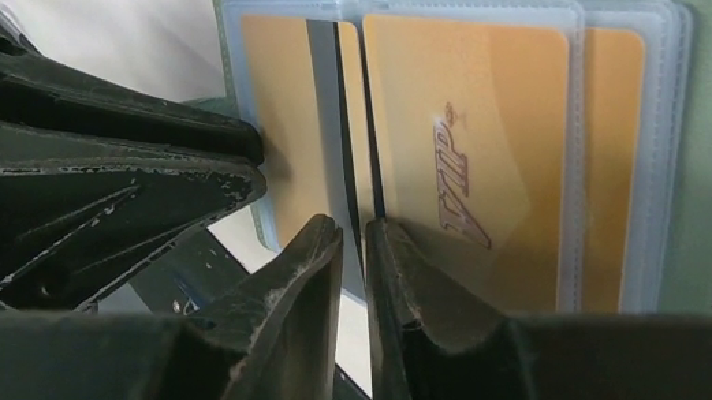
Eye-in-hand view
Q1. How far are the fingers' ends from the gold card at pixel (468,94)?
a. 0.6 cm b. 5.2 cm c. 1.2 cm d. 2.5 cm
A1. b

